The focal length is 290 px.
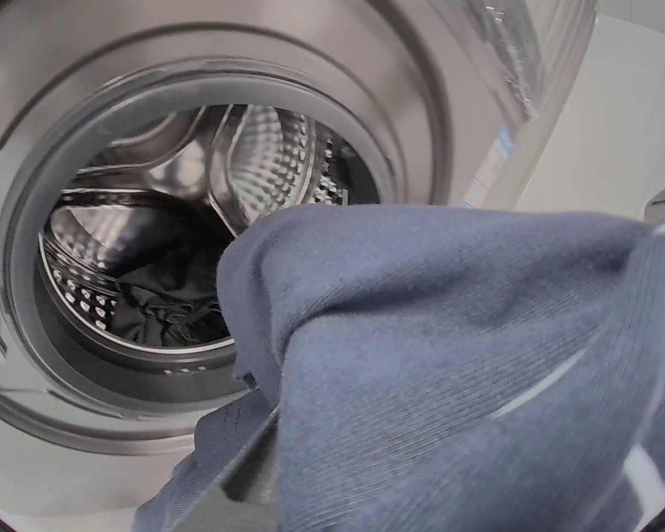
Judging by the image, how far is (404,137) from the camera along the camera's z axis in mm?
214

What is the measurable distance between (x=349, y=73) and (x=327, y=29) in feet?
0.105

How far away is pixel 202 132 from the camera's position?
1.187 ft

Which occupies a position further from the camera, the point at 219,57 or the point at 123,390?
the point at 123,390

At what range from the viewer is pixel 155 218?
1.348ft

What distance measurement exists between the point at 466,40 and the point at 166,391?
16.38 inches

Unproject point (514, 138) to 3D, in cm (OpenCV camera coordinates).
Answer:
(23.6, -16.1, 31.0)

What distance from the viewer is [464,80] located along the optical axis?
198 millimetres

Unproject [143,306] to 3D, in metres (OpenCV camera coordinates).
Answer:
(-0.258, 0.059, 0.349)

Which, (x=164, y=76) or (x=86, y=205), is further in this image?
(x=86, y=205)

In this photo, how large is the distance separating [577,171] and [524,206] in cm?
52.0

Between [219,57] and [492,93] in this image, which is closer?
[219,57]

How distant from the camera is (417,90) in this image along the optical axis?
7.37 inches

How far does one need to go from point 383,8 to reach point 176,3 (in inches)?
4.60

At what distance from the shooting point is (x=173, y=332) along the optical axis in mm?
359

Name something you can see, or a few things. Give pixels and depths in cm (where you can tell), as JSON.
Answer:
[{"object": "garment", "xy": [484, 395]}, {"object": "drum", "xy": [264, 163], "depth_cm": 47.5}]

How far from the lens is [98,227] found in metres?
0.364

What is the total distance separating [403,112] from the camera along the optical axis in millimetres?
197
